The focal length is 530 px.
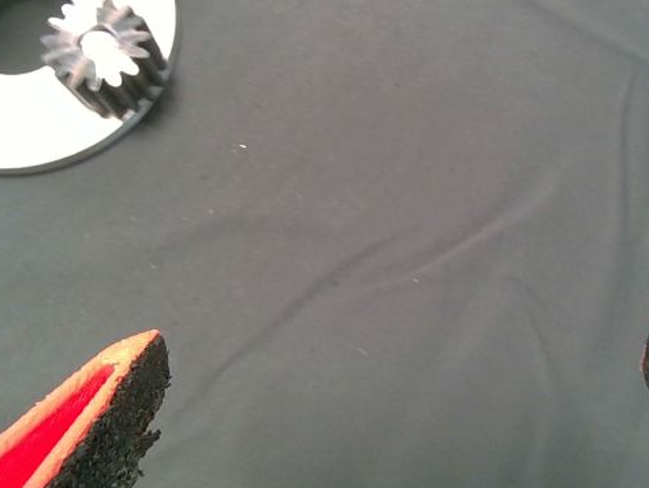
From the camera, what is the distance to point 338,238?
22.4 centimetres

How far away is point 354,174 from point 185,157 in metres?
0.073

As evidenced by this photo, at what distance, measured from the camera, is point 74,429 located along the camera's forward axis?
7.5 cm

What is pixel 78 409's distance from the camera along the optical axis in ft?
0.260

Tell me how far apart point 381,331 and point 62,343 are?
12.7cm

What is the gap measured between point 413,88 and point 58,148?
0.511 feet

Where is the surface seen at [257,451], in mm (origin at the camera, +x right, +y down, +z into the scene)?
(-26, 80, 207)

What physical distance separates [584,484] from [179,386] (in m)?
0.165

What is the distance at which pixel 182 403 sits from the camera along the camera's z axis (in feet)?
0.691

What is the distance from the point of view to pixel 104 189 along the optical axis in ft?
0.747

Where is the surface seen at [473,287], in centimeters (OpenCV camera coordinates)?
(6.3, 1.8, 22.0)

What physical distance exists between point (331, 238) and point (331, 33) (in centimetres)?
9.8

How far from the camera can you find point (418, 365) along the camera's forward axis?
0.214 metres

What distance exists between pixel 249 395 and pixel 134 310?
0.057 meters

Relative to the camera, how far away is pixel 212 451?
207 mm

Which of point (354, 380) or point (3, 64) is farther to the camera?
point (3, 64)

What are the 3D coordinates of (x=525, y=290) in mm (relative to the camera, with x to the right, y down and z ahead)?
(86, 20, 220)

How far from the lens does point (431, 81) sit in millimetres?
240

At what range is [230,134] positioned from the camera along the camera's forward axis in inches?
9.18
